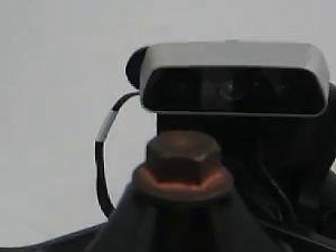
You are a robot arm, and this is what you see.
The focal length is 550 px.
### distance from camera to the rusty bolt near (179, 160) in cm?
10.3

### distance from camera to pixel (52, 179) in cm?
79.2

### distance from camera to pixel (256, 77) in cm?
20.6

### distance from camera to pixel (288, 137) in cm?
23.9

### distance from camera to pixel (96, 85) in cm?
72.5

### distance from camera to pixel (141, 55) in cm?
22.5

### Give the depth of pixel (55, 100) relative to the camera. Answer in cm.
74.9

